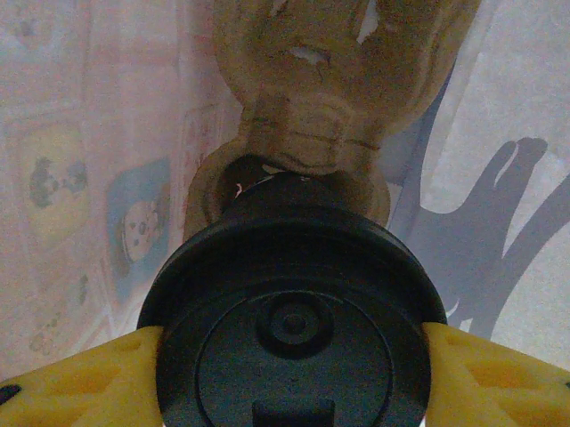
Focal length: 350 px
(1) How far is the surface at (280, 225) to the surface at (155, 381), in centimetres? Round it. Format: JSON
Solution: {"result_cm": 5}
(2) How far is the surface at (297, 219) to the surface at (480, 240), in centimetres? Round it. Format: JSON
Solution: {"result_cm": 18}
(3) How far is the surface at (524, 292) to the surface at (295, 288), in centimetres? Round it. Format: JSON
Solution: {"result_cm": 22}
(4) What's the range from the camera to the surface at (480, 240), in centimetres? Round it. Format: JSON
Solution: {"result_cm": 22}
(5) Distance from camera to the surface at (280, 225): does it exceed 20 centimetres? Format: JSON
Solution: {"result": false}
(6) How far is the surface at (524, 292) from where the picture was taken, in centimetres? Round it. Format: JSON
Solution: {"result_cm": 23}
